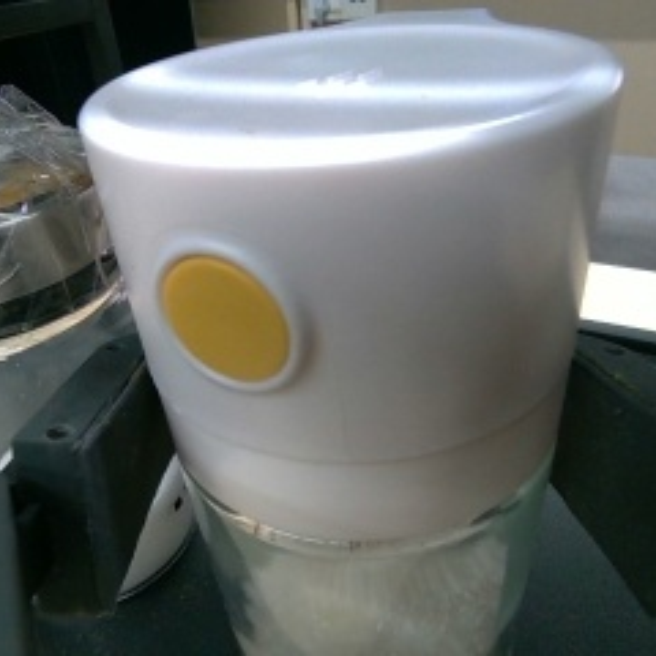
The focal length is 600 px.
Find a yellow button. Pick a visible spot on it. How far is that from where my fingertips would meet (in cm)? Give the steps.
Where the fingertips would meet: at (346, 362), depth ≈ 11.2 cm
Yellow button: at (222, 310), depth ≈ 4.6 cm
Ahead = object depth − fingertip depth = 4.6 − 11.2 = -6.6 cm
Right of the fingertips ≈ -1.5 cm
Down from the fingertips ≈ -0.8 cm
Distance = √(ahead² + right² + down²) = √((-6.6)² + (-1.5)² + (-0.8)²) = 6.8 cm
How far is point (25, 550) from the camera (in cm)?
6.1
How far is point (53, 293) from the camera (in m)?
0.108
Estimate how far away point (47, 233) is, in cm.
10.4
